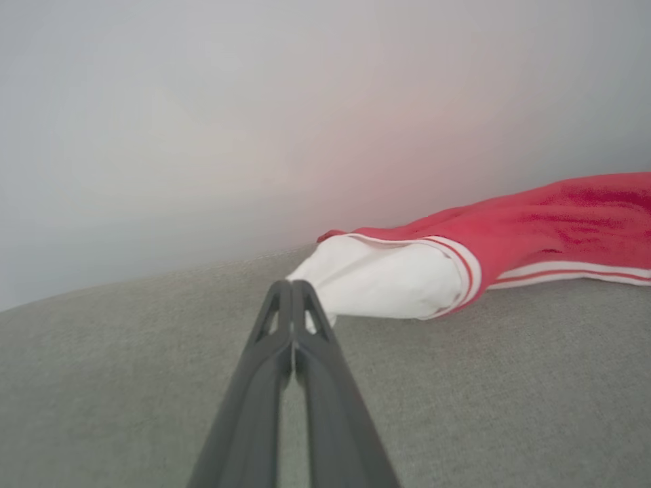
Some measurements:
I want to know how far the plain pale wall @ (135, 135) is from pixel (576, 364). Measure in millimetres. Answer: 368
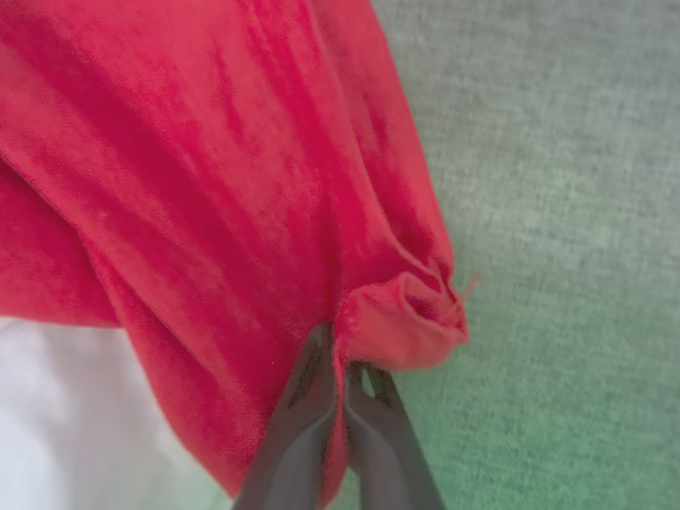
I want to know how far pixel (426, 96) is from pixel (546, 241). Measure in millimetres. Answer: 39
